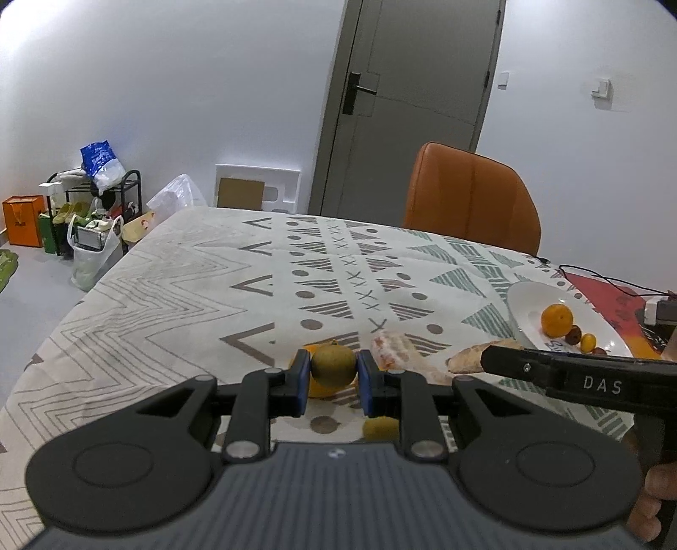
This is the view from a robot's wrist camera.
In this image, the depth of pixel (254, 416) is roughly 0.074 metres.
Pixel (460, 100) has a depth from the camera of 1.463 metres.
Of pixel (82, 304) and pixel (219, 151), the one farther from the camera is pixel (219, 151).
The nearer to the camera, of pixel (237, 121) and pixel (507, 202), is pixel (507, 202).
